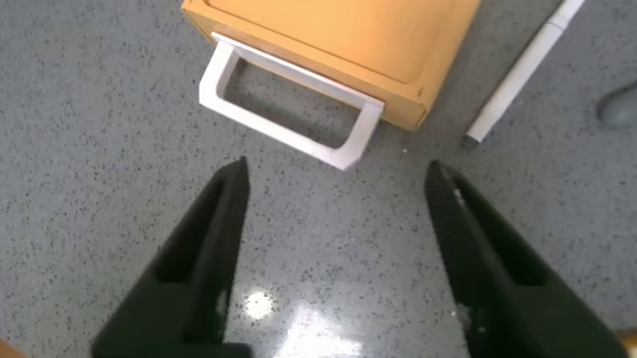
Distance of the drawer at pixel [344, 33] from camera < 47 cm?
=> Yes.
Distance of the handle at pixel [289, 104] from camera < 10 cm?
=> No.
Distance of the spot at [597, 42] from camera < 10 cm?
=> No.
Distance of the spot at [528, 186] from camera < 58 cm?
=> Yes.
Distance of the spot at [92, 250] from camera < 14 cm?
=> No.
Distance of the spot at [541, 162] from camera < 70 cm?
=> Yes.
